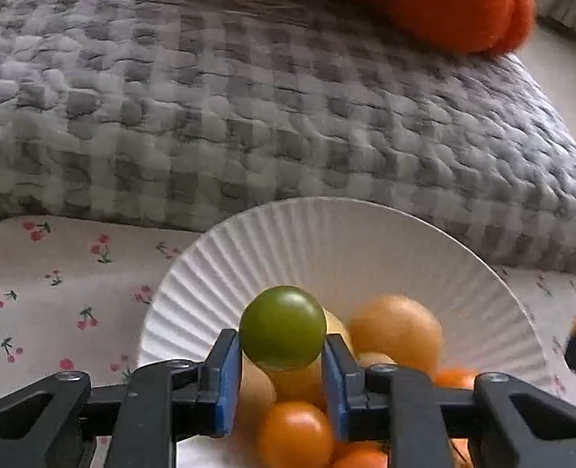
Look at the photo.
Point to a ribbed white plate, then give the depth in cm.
(349, 233), 28.1cm

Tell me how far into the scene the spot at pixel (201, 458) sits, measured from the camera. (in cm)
~18.8cm.

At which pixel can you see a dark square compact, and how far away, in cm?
Not visible.

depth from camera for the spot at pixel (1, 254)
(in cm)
~25.0cm.

